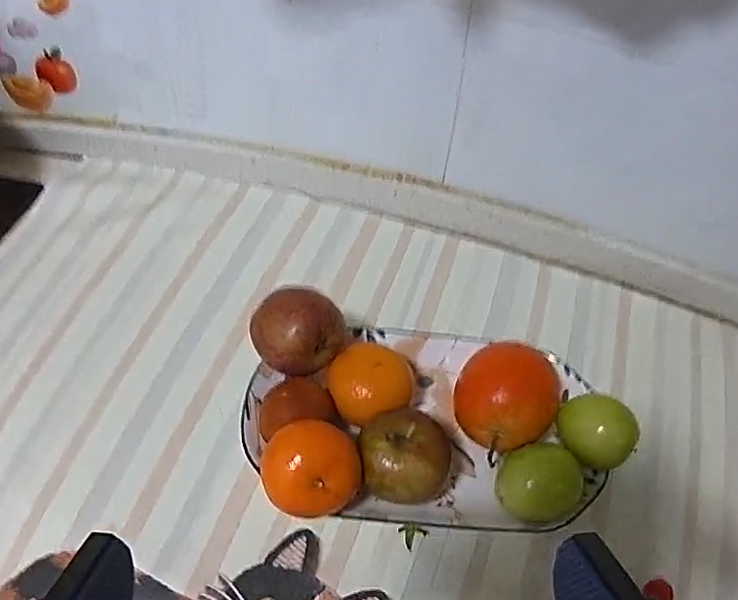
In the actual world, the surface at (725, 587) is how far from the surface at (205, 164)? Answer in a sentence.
The distance separating the surface at (725, 587) and the surface at (205, 164) is roughly 63.3 centimeters.
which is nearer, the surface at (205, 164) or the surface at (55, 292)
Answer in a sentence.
The surface at (205, 164) and the surface at (55, 292) differ in depth, and the closer of them is the surface at (55, 292).
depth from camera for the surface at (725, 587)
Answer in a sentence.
The scene depth at the surface at (725, 587) is 37.2 centimeters.
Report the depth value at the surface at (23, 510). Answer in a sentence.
The surface at (23, 510) appears at a camera distance of 38.3 centimeters.
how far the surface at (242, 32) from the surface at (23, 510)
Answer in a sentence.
The distance of the surface at (242, 32) from the surface at (23, 510) is about 44.1 centimeters.
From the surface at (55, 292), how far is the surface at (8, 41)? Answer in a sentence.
The real-world distance between the surface at (55, 292) and the surface at (8, 41) is approximately 31.8 centimeters.
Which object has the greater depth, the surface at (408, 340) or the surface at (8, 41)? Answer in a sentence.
Between the surface at (408, 340) and the surface at (8, 41), the greater distance from the camera belongs to the surface at (8, 41).
